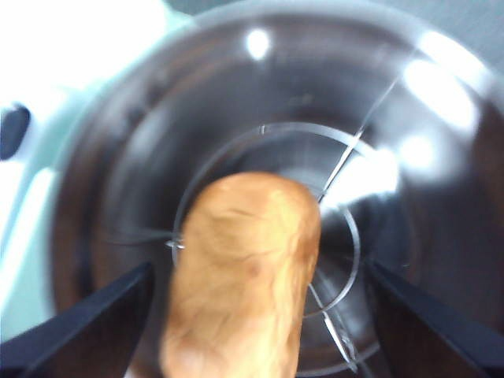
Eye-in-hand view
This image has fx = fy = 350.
- To get my fingers lined up with the potato near (245, 276), which way and how far do I move sideways?
- left by 0.5 cm
